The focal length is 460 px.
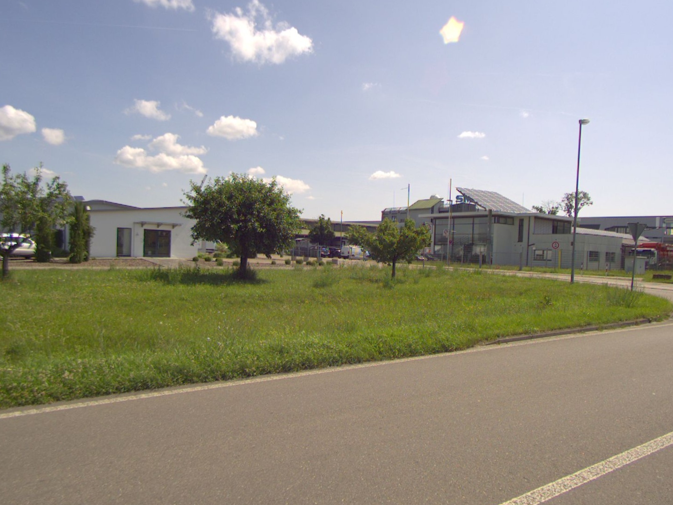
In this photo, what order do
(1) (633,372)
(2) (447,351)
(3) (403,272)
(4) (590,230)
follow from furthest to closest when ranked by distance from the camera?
(4) (590,230) > (3) (403,272) > (2) (447,351) > (1) (633,372)

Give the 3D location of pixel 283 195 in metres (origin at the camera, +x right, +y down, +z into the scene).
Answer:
(-2.25, -2.32, 19.27)

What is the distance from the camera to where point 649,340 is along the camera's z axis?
8.94 m

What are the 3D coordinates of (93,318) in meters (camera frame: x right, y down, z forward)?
(-4.72, 1.23, 8.71)

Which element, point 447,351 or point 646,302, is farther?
point 646,302

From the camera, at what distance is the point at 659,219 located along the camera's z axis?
108ft

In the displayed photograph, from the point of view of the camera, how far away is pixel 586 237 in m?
56.8

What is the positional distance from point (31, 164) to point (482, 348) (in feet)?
43.7

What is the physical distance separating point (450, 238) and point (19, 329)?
42.8 m

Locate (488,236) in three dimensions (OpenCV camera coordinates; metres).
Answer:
(17.64, -1.79, 53.93)

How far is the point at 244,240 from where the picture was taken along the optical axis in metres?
16.8

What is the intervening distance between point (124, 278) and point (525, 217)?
5693cm

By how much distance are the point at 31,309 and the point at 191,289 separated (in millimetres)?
5120

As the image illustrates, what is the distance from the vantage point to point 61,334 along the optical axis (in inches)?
302

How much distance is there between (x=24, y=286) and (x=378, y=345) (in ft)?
33.4

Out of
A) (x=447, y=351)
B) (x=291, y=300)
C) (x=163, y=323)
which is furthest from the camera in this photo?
(x=291, y=300)

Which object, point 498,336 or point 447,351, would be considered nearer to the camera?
point 447,351

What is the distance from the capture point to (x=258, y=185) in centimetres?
1730

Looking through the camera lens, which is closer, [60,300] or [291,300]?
[60,300]

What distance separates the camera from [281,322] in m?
10.9

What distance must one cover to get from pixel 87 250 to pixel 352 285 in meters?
22.5

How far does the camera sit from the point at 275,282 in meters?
16.7

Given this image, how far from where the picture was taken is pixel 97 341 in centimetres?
767
